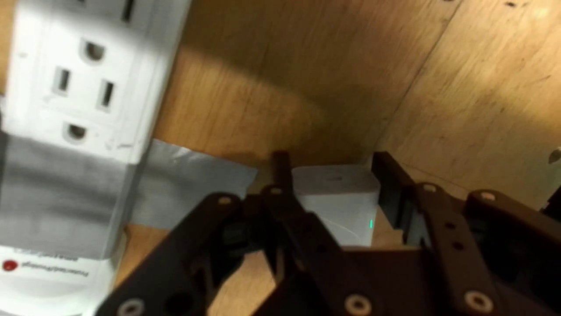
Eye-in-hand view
how much farther the point at 138,233 is than the point at 13,234 (metres) = 0.037
front-most of the point at 522,173, the point at 163,76 = point at 163,76
the point at 215,224 range from camera (metres) = 0.103
the adapter at 83,103 camera range (metres) = 0.119
the point at 289,160 camera range (metres) = 0.155
